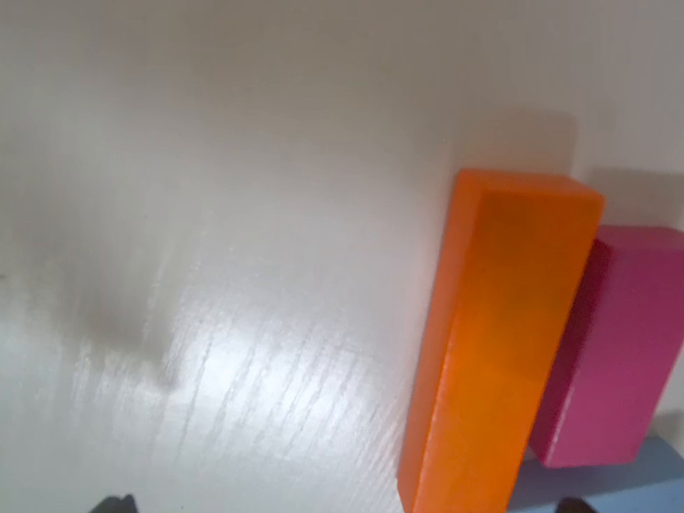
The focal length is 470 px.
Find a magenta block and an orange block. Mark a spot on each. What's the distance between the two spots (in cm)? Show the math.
Magenta block: at (651, 266), depth ≈ 10.9 cm
Orange block: at (521, 226), depth ≈ 9.9 cm
Difference in the image plane ≈ 3.5 cm
Depth difference = 10.9 - 9.9 = 1.0 cm
Straight-line distance = √(difference in the image plane² + depth difference²) = √(3.5² + 1.0²) = 3.6 cm
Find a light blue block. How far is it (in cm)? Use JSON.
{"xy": [637, 493], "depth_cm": 14.2}
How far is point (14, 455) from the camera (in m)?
0.116
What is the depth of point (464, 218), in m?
0.101
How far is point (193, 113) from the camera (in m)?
0.092
